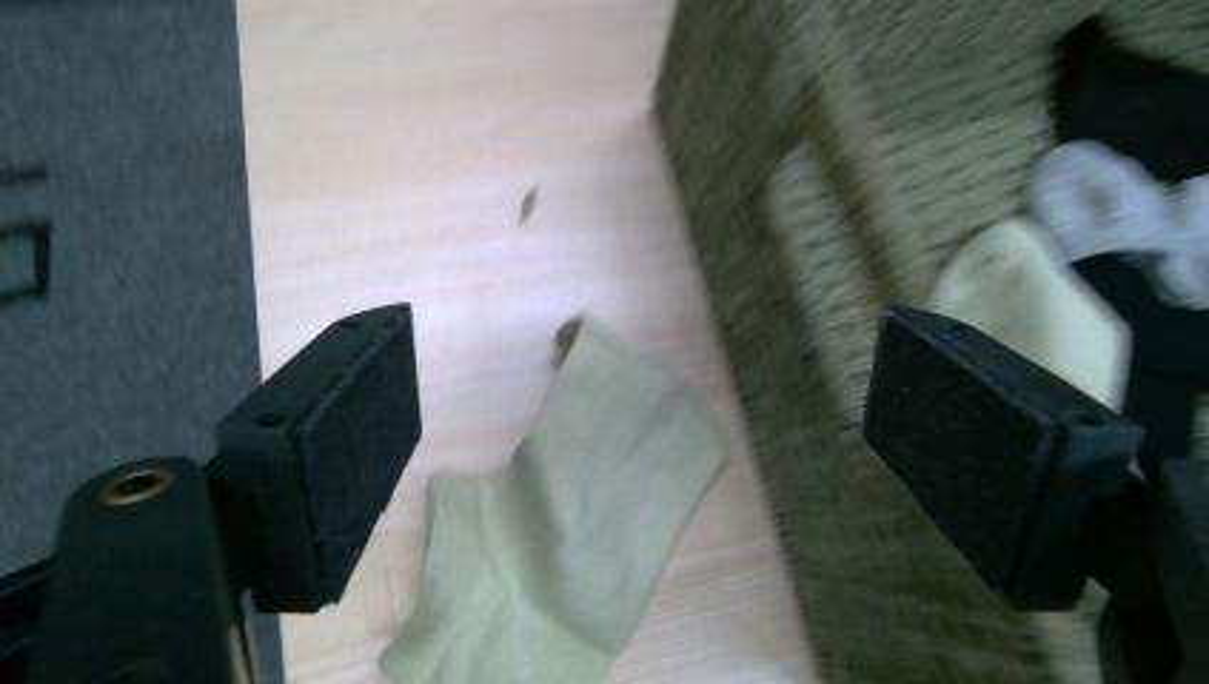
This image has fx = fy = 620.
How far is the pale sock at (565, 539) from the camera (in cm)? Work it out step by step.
True span ≈ 8.6 cm
Edge pixels: (444, 476), (651, 585)
Span in pixels = √((651 − 444)² + (585 − 476)²) = 234 px
Depth = focal length × true span ÷ span in pixels = 620 × 8.6 ÷ 234 = 22.8 cm
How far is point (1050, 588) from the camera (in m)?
0.07
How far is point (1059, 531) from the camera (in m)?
0.07
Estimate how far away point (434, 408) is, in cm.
23.7
